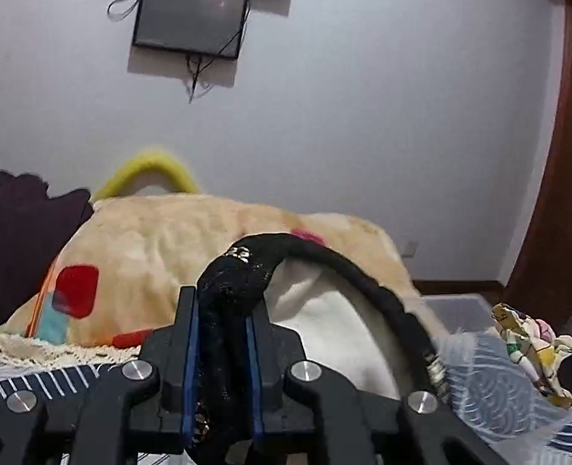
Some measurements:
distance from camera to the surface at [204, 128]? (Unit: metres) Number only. 1.42
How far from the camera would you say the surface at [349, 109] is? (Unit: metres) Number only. 1.54
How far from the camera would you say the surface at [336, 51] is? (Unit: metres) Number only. 1.43
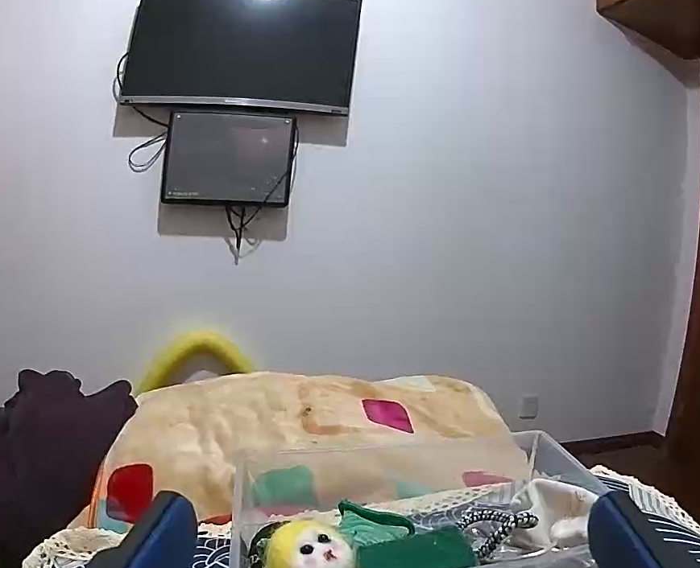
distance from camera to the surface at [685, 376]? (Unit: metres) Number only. 1.98
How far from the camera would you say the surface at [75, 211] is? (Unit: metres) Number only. 1.42
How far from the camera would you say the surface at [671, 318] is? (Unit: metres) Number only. 2.09
